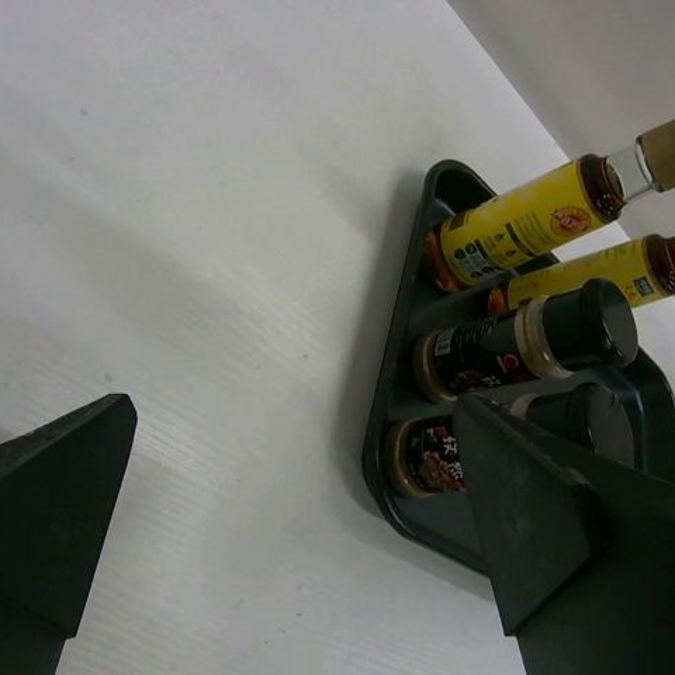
[request] Is the black tray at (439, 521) left or right of the robot hand?
(A) left
(B) right
[reply] B
